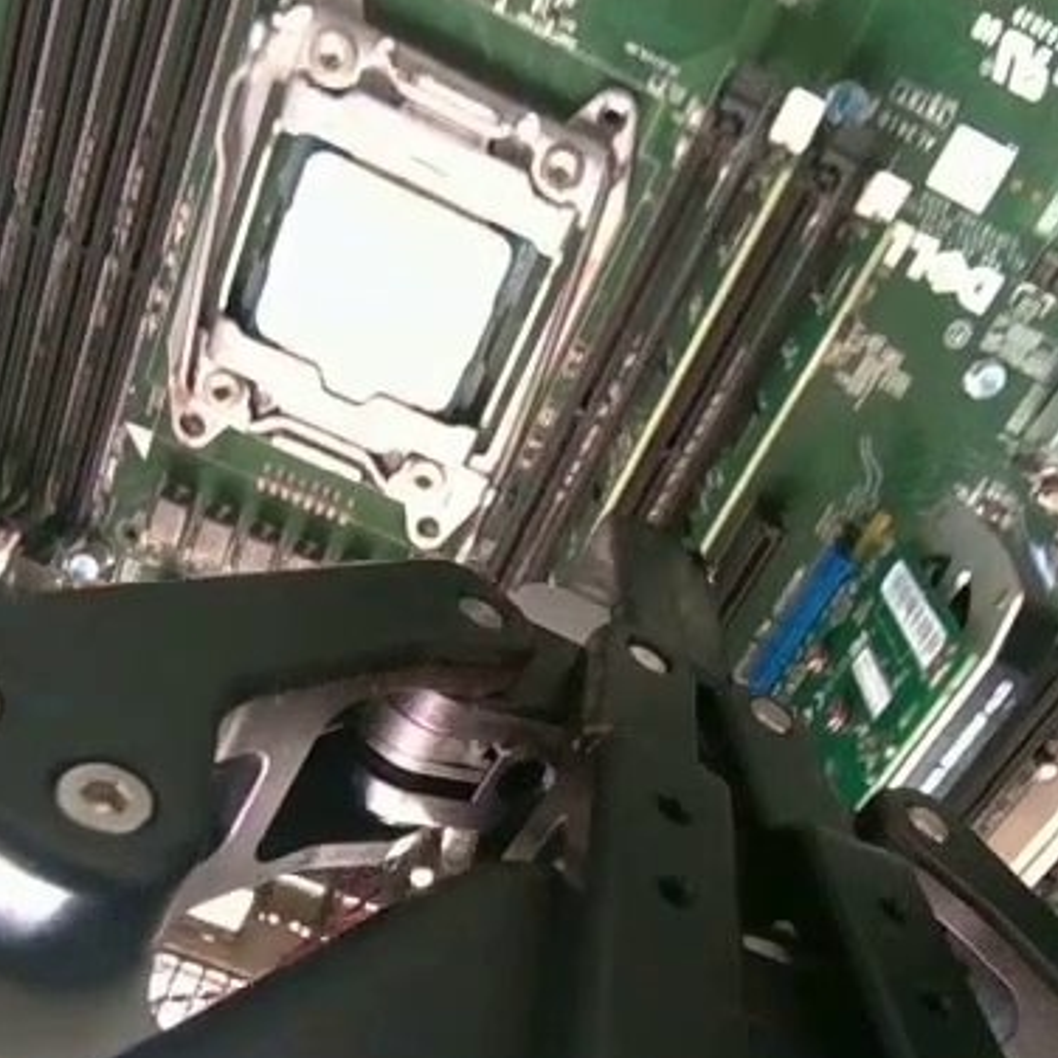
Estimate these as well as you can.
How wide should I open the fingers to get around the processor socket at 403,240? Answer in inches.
3.1
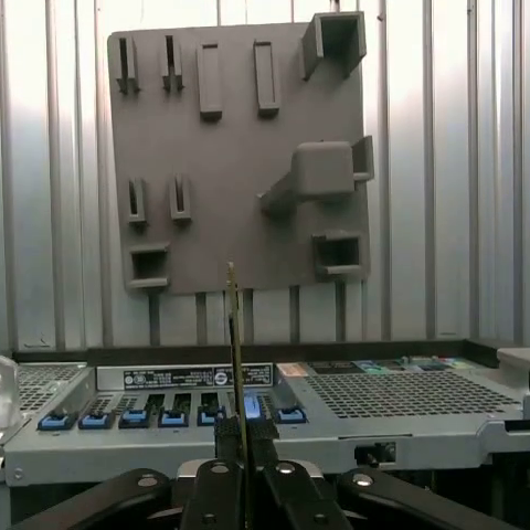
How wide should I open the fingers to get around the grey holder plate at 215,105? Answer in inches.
7.8
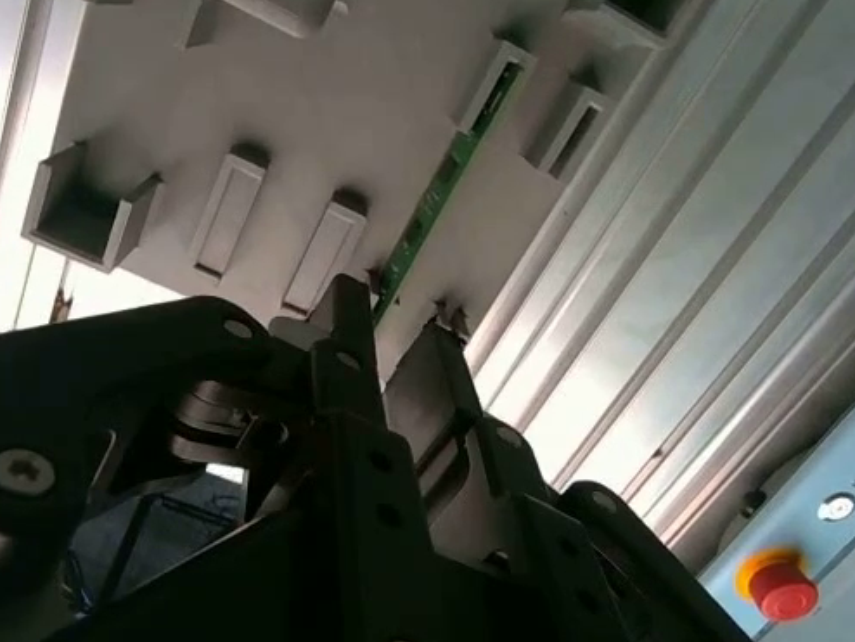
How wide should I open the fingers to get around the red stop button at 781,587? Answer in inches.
1.2
